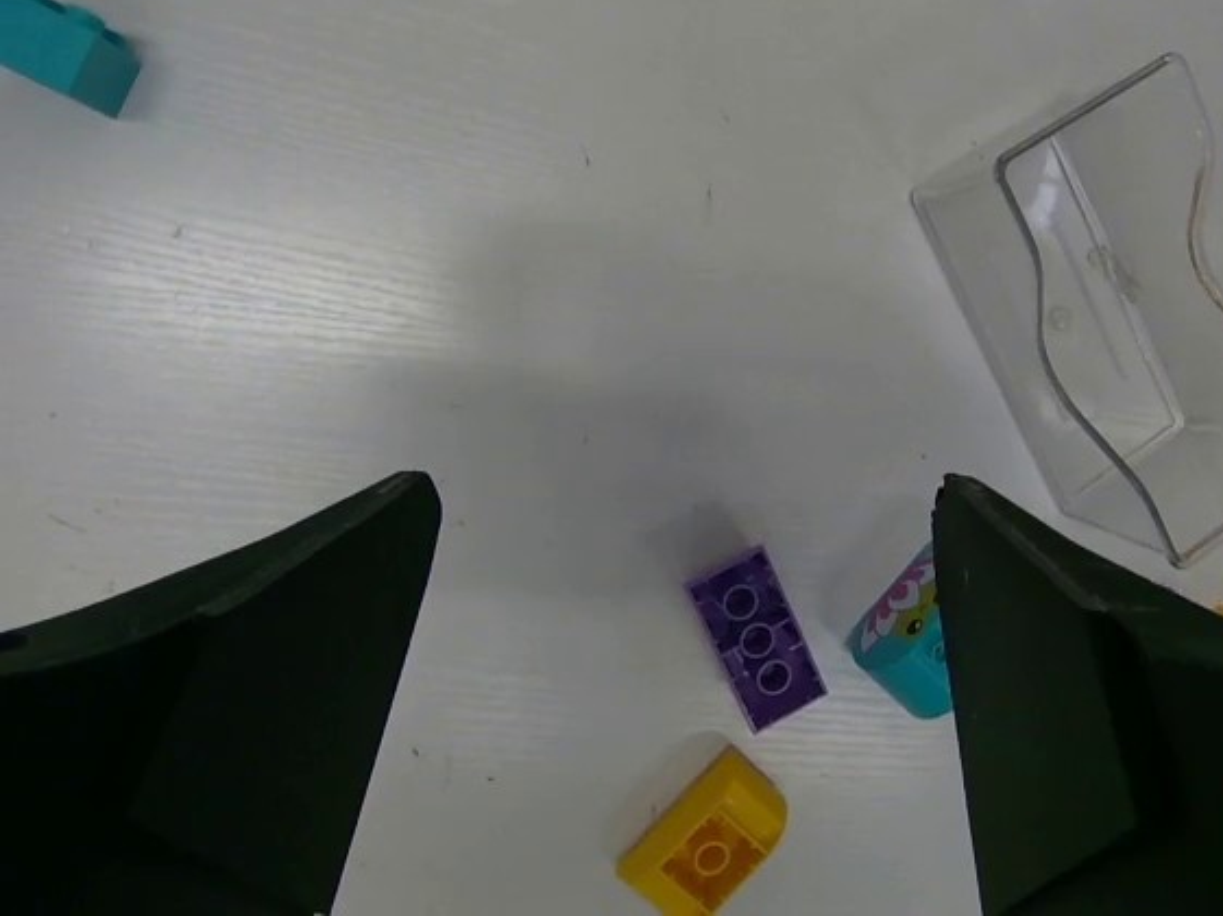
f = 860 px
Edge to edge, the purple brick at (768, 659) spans 1.2 inches.
